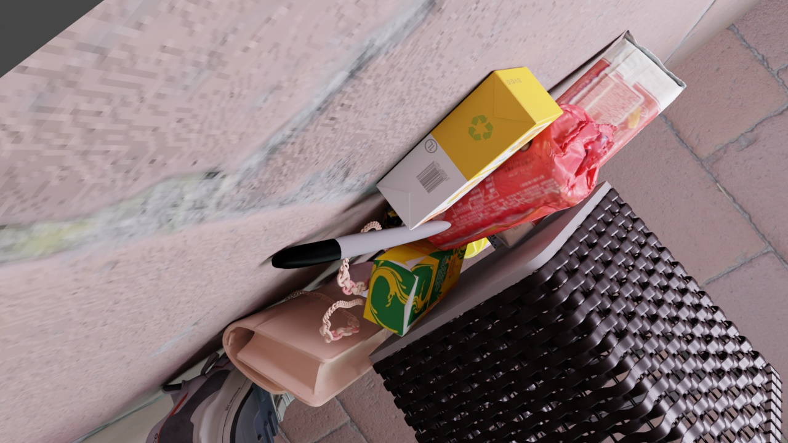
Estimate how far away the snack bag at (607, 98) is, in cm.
54.2
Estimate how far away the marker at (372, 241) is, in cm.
40.6
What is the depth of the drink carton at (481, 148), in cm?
38.5
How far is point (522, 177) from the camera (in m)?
0.414
